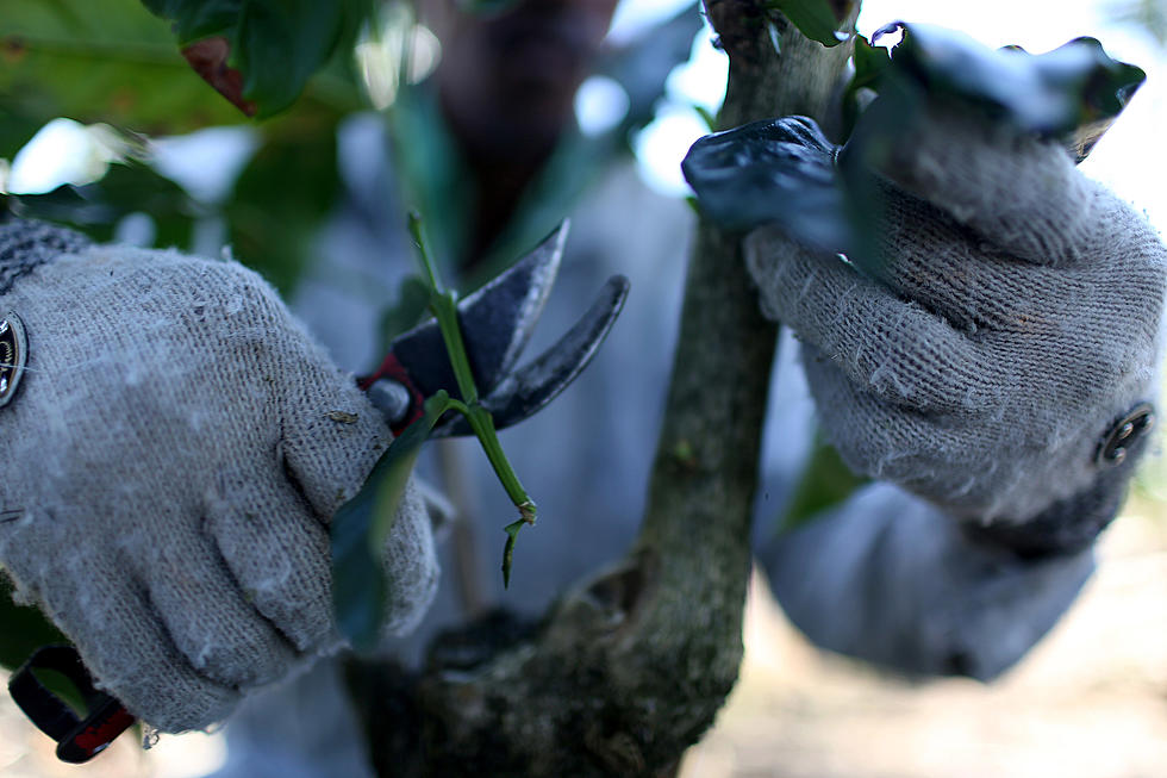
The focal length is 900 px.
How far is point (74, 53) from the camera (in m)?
0.34
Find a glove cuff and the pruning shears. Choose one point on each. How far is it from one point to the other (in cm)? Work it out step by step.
Glove cuff: at (1066, 512), depth ≈ 29.8 cm
Pruning shears: at (399, 408), depth ≈ 21.9 cm
Offset in the image plane ≈ 20.8 cm
Depth offset = 29.8 - 21.9 = 7.9 cm
Straight-line distance = sqrt(offset in the image plane^2 + depth offset^2) = sqrt(20.8^2 + 7.9^2) = 22.2 cm
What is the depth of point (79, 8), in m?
0.34
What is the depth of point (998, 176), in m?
0.16
